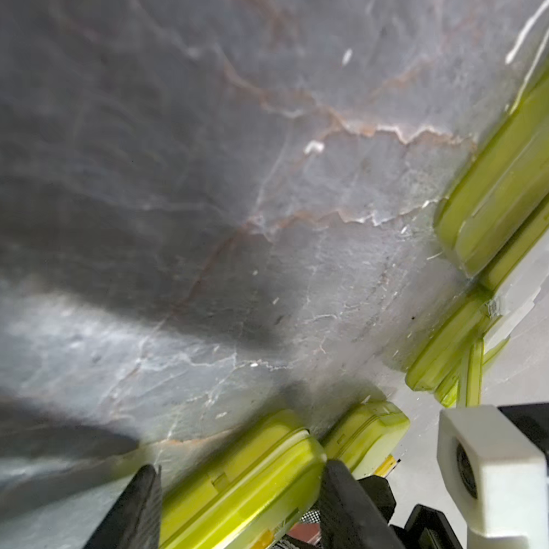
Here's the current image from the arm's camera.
Current distance from fingertips to the lid at (247, 496) in centimetres?
Answer:
1.9 cm.
